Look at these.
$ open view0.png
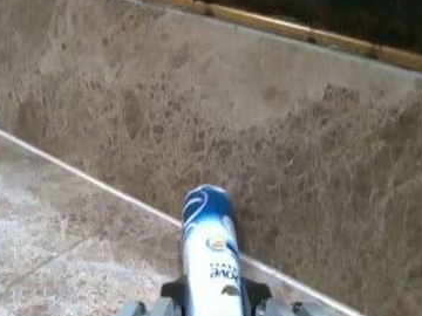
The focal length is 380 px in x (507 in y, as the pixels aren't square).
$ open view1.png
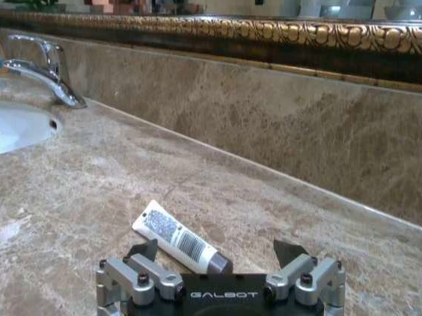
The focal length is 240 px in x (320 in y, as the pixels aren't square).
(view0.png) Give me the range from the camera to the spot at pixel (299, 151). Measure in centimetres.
25.2cm
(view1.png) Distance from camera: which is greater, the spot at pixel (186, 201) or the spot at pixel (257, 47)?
The spot at pixel (257, 47)
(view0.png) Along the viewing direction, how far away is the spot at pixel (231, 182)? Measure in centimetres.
27.8cm
